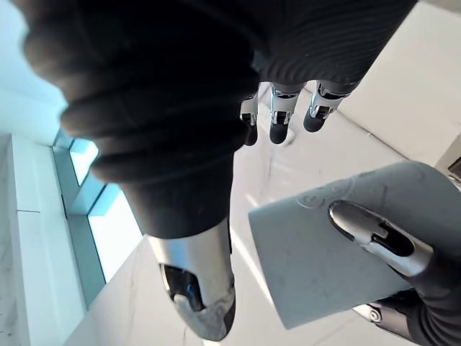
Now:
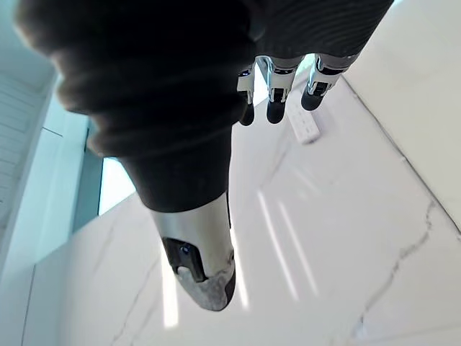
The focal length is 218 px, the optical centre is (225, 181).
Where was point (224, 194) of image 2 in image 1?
on the gripper
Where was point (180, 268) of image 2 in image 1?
on the gripper
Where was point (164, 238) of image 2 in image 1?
on the gripper
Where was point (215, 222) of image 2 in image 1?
on the gripper
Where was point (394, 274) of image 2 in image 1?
hidden
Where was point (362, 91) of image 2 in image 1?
hidden
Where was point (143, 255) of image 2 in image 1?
hidden
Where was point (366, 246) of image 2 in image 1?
hidden
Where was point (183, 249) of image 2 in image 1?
on the gripper
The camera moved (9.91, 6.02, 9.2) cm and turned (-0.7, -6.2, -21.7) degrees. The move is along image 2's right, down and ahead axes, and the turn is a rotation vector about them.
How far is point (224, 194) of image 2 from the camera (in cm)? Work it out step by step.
Match in image 1: it moves with the camera, so can't triangulate
Depth by eye ≈ 5.8 cm
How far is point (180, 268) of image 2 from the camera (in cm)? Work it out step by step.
Match in image 1: it moves with the camera, so can't triangulate
Depth by eye ≈ 5.9 cm
